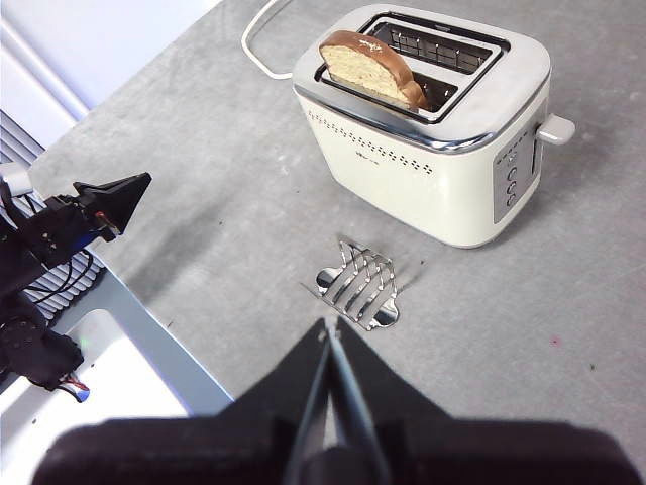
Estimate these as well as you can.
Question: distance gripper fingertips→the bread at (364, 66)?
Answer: 34.3 cm

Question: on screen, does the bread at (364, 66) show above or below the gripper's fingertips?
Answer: above

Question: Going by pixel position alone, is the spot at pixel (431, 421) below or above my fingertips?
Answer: below

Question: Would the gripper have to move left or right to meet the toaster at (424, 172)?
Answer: right

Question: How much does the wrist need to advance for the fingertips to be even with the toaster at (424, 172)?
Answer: 30.9 cm

